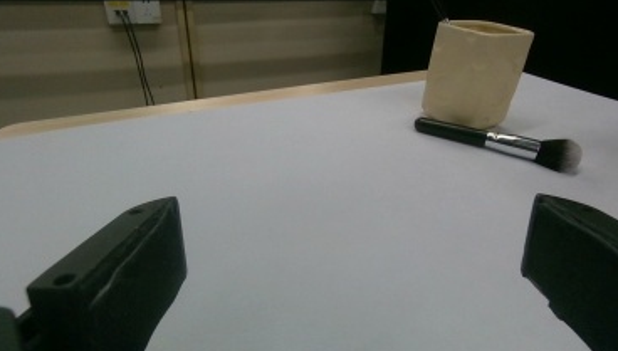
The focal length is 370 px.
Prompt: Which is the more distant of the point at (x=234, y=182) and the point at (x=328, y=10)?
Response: point at (x=328, y=10)

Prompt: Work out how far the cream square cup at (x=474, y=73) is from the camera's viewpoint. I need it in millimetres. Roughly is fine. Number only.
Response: 380

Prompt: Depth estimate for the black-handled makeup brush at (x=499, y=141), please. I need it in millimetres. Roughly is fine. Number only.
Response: 375

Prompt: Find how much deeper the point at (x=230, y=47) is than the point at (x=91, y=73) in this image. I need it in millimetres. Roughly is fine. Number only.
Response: 235

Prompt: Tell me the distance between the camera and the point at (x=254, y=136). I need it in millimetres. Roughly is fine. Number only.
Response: 385

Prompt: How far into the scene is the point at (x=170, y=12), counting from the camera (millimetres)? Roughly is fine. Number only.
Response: 1349

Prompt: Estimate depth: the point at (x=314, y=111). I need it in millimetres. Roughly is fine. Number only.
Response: 452

